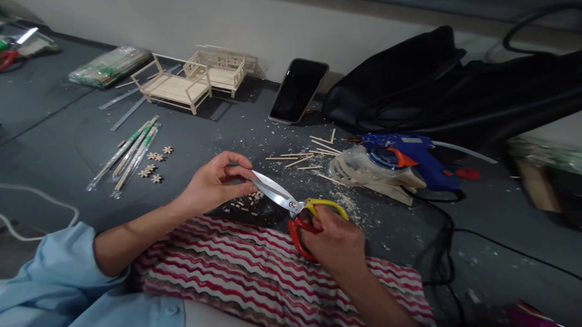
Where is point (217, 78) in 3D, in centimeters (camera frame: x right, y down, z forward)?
(-18.7, -29.4, 39.7)

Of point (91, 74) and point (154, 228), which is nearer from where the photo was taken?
point (154, 228)

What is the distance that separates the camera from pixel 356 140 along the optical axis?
274 mm

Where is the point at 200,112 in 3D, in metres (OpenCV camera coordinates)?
(-0.223, -0.167, 0.376)

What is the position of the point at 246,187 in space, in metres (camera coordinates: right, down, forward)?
(-0.060, 0.044, 0.225)

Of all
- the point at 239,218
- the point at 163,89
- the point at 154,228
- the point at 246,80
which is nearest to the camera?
the point at 154,228

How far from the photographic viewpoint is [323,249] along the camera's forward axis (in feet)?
0.848

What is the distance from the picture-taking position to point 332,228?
0.258 m

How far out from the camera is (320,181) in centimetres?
37.6

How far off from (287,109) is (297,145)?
4.37 inches

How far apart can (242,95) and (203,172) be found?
353 millimetres

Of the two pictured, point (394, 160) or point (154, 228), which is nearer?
point (154, 228)

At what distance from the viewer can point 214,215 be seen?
28.1 centimetres

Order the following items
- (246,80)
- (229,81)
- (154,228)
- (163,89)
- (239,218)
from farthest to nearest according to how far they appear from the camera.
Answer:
1. (246,80)
2. (229,81)
3. (163,89)
4. (239,218)
5. (154,228)

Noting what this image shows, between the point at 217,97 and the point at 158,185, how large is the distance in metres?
0.327

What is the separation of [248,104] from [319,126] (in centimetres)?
19.6

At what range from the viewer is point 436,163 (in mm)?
281

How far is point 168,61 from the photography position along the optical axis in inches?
18.08

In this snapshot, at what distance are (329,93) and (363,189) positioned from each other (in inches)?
11.62

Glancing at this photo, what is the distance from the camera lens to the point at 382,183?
41.3cm

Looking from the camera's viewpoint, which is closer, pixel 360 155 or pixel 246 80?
pixel 360 155

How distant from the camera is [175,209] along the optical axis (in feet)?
0.633

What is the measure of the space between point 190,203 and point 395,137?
303 mm
